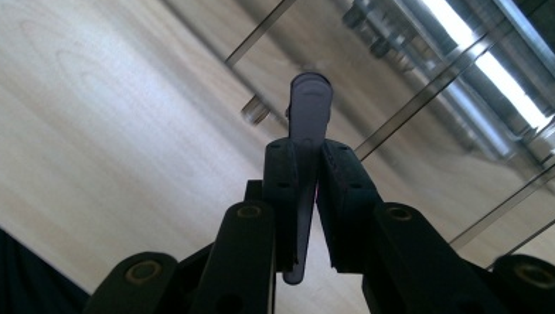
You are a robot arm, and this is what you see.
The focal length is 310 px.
Query: Is the spot at pixel 37,290 nearer to the point the photo was taken from than the spot at pixel 44,139?
Result: no
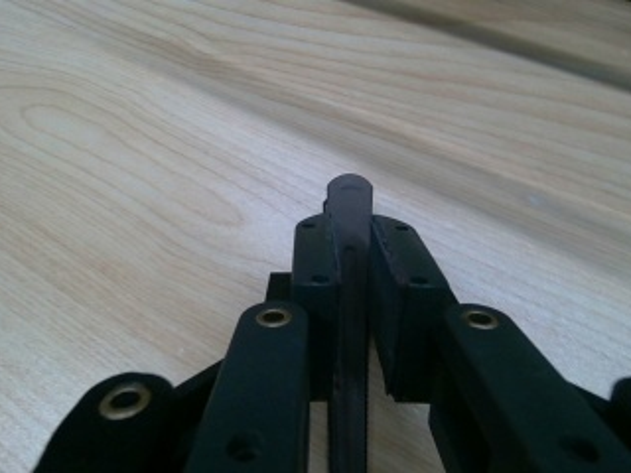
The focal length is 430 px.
Query: Is the spot at pixel 219,105 nearer to the point the photo was taken from than the spot at pixel 440,371?
Result: no
